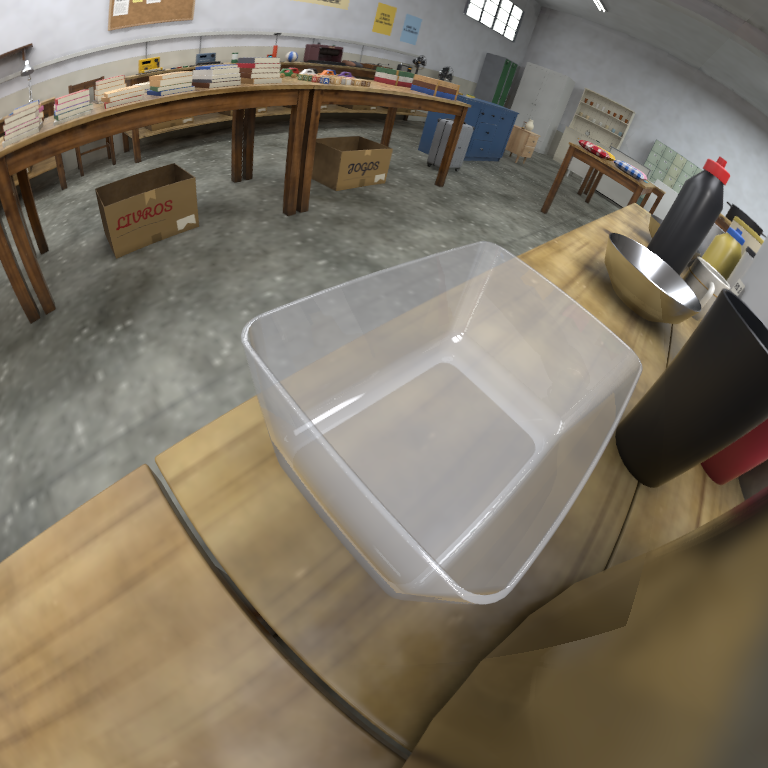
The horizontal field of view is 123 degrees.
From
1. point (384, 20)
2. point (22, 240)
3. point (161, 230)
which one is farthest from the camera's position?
point (384, 20)

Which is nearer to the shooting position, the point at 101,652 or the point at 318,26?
the point at 101,652

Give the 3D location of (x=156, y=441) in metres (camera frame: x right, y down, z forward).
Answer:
(-0.679, 0.172, 0.912)

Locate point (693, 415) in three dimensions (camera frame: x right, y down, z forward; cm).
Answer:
(17.3, 1.8, 14.7)

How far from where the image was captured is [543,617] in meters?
0.110

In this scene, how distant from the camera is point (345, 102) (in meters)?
1.531

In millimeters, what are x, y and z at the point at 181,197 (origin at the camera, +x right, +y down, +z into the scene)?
(-1039, -957, 1460)

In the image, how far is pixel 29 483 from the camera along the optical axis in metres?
0.690

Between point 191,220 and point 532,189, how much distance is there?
3679 mm

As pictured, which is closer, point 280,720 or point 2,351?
point 280,720

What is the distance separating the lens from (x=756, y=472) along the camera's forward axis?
19.5 centimetres

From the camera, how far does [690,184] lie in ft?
1.046

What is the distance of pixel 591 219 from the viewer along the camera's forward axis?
11.357 ft

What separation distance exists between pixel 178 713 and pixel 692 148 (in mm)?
8931

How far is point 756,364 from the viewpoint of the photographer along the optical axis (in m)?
0.106

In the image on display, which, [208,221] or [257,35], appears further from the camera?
[257,35]

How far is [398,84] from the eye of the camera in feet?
6.894

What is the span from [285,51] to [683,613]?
508.8cm

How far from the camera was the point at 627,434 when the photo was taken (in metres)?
0.200

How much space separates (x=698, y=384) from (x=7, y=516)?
1457 mm

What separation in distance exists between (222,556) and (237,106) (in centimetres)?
177.5

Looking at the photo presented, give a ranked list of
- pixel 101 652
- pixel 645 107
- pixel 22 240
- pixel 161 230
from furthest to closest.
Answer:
pixel 645 107 > pixel 161 230 > pixel 22 240 > pixel 101 652

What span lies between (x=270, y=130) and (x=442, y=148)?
2017 millimetres
